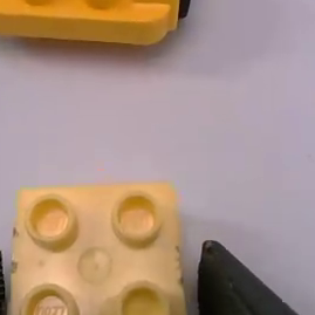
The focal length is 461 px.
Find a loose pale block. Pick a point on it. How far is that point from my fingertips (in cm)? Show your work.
Where the fingertips would meet: pixel (99, 269), depth: about 9.5 cm
Loose pale block: pixel (95, 278), depth: about 8.4 cm
Forward = object depth - fingertip depth = 8.4 - 9.5 = -1.1 cm
Right of the fingertips: about -0.1 cm
Down from the fingertips: about -0.3 cm
Distance = sqrt(forward^2 + right^2 + down^2) = sqrt((-1.1)^2 + (-0.1)^2 + (-0.3)^2) = 1.1 cm
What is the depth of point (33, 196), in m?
0.091
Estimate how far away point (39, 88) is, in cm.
12.7
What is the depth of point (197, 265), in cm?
10.2
